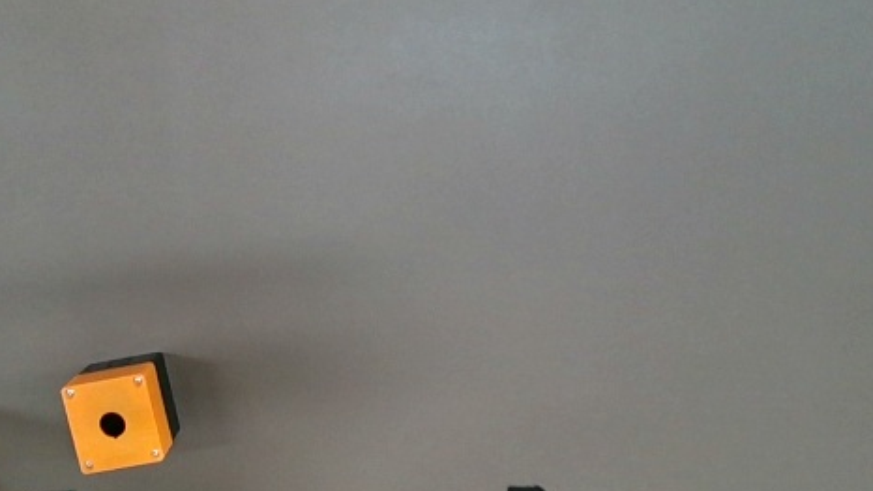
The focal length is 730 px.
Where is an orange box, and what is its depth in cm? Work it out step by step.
Position in the image: (118, 401)
Endpoints: (110, 360), (131, 465)
Size in pixels = √((131 - 110)² + (465 - 360)²) = 107 px
Physical size ≈ 9.0 cm
Depth = focal length × physical size / size in pixels = 730 × 9.0 / 107 = 61.4 cm
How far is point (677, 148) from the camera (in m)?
0.619
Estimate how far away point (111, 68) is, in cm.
61.6
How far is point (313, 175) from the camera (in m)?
0.626
